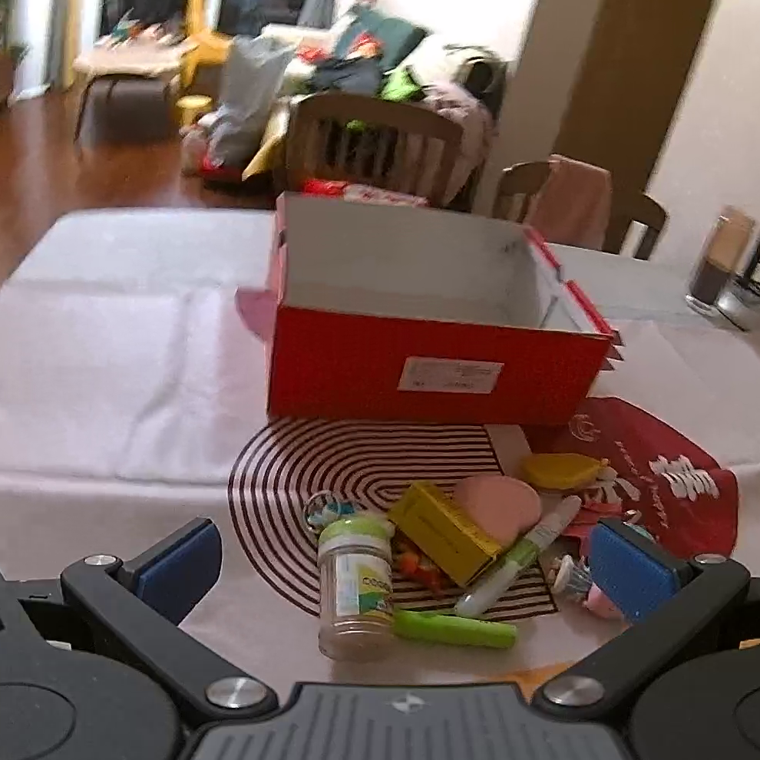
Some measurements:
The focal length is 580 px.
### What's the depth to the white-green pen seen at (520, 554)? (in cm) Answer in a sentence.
In camera coordinates, the white-green pen seen at (520, 554) has a depth of 37.6 centimetres.

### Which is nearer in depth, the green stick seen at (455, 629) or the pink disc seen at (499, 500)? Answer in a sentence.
Checking the green stick seen at (455, 629) against the pink disc seen at (499, 500), the one with less depth is the green stick.

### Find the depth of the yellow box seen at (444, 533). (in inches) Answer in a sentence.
Along the camera's viewing axis, the yellow box seen at (444, 533) is 14.2 inches out.

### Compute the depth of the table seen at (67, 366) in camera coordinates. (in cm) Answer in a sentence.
The z-distance from the camera to the table seen at (67, 366) is 44.1 centimetres.

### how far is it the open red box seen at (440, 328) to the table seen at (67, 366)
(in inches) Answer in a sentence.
The actual distance between the open red box seen at (440, 328) and the table seen at (67, 366) is close to 12.7 inches.

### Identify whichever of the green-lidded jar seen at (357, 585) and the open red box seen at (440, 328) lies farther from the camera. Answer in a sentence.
Measured from the camera, the farther of the green-lidded jar seen at (357, 585) and the open red box seen at (440, 328) is the open red box.

